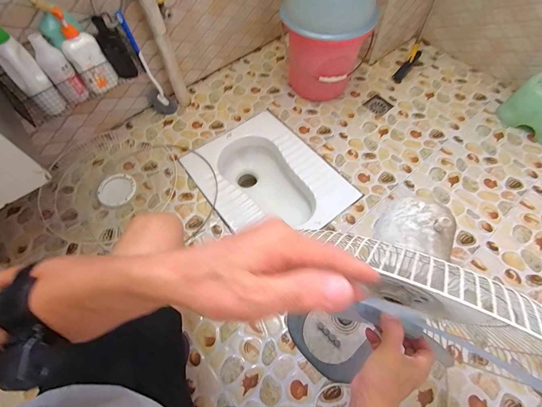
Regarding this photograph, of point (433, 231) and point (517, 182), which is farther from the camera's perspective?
point (517, 182)

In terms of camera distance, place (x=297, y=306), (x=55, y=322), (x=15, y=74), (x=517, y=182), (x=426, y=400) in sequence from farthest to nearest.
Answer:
(x=517, y=182)
(x=15, y=74)
(x=426, y=400)
(x=55, y=322)
(x=297, y=306)

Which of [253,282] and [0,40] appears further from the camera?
[0,40]

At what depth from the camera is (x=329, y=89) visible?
1.09m

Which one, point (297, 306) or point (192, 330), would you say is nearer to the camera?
point (297, 306)

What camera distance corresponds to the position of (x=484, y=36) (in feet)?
3.81

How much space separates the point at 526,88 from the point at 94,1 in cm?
146.0

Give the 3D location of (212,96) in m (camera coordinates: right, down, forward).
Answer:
(-0.244, -0.445, 1.170)

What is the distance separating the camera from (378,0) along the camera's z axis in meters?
1.04

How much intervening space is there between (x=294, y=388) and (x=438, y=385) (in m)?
0.35

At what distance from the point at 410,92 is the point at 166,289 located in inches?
50.91

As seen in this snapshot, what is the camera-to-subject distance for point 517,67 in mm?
1142

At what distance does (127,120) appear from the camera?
1113 mm

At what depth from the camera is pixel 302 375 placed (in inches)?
27.44

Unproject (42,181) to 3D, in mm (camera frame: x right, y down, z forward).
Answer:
(-489, -47, 603)

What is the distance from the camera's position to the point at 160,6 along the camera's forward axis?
877 millimetres

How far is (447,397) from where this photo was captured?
2.177 feet

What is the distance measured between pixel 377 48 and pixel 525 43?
0.54 meters

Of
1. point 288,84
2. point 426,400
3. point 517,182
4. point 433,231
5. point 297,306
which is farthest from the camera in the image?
point 288,84

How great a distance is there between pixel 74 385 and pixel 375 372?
0.41 metres

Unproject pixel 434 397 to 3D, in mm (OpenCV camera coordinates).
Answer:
(387, 460, 667)

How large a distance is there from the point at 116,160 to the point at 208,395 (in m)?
0.82

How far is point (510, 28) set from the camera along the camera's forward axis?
1.09 meters
